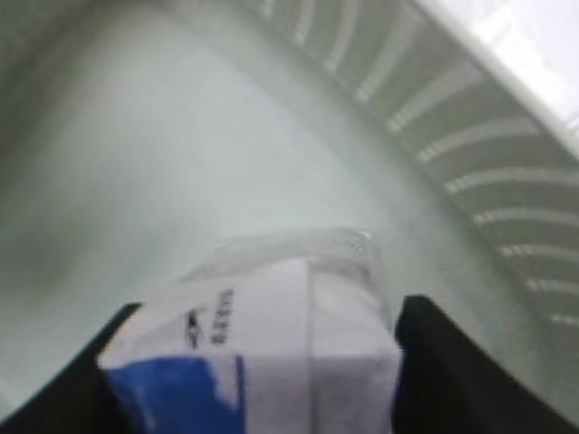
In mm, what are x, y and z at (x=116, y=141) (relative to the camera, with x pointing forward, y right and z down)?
(228, -55, -24)

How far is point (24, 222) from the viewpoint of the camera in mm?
232

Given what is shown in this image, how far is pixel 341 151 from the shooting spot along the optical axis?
0.727 feet

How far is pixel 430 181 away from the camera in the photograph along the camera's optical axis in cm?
22.0

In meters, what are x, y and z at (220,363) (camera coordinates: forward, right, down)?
(0.085, -0.008, 0.017)

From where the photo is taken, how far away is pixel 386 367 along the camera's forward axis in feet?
0.280

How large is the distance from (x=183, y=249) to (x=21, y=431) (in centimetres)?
14.7

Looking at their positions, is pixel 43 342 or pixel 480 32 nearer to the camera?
pixel 480 32

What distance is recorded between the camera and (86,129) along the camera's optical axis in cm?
22.9

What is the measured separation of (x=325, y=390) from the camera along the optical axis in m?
0.086

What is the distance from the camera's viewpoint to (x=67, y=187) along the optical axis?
230mm

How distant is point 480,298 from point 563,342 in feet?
0.088

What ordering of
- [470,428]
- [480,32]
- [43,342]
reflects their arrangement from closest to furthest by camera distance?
[470,428], [480,32], [43,342]

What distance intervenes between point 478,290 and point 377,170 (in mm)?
48

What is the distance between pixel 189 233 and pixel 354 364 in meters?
0.148

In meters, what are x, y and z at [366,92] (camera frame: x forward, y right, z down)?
(0.213, 0.023, -0.037)

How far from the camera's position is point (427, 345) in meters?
0.100

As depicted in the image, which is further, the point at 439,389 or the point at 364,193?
the point at 364,193

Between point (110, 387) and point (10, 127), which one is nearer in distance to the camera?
point (110, 387)

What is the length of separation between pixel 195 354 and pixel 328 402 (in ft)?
0.055

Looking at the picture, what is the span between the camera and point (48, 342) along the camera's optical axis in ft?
0.762

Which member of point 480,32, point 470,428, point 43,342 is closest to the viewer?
point 470,428

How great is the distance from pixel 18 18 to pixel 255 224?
0.096 m
